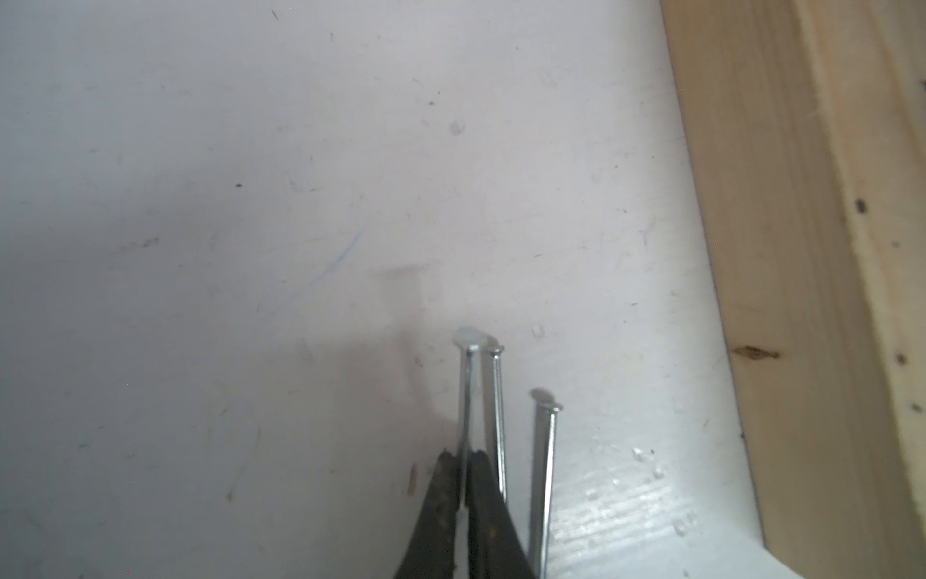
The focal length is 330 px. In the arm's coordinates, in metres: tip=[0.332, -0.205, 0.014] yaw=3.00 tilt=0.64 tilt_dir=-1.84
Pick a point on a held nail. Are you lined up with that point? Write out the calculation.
Held nail: pixel (466, 391)
Where the gripper would land if lowered straight down: (460, 463)
Offset right in the picture ≈ 0.002 m
Offset up in the picture ≈ 0.020 m
Picture right, in the arm's axes = (cos(yaw), sin(yaw)) = (cos(3.00), sin(3.00)) = (-0.990, 0.141)
Picture up, in the arm's axes = (-sin(yaw), cos(yaw)) = (-0.141, -0.990)
Move = offset right * picture right + offset up * picture up = 0.002 * (-0.990, 0.141) + 0.020 * (-0.141, -0.990) = (-0.005, -0.020) m
Target = tip + move = (0.332, -0.205) + (-0.005, -0.020) = (0.327, -0.225) m
Distance to move = sqrt((-0.005)^2 + (-0.020)^2) = 0.021 m
Lined up (within 0.02 m)? 0.021 >= 0.02, so no
